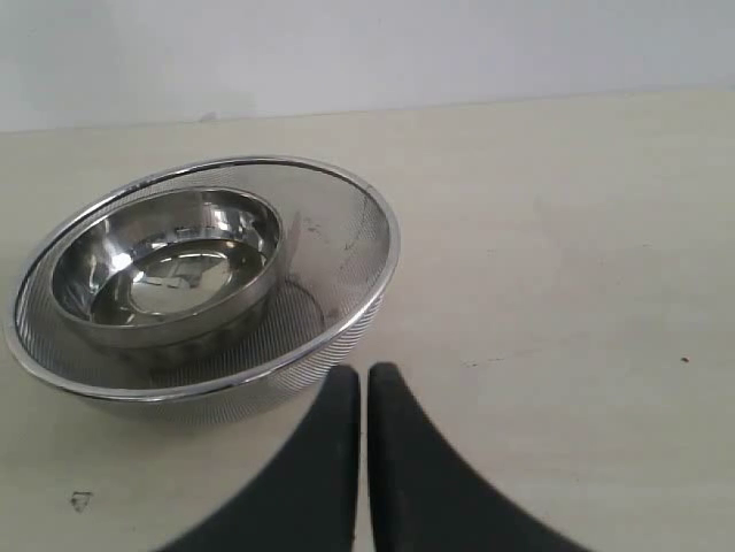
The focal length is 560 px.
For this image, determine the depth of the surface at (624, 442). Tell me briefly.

Roughly 294 mm.

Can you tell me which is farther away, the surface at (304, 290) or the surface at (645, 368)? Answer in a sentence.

The farther one is the surface at (304, 290).

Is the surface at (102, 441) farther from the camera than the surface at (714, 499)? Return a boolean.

true

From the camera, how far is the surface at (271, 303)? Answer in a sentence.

I'd say 341 mm.

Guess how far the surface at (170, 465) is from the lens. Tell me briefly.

Looks like 304 mm.

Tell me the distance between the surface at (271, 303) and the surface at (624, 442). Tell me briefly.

Approximately 207 mm.

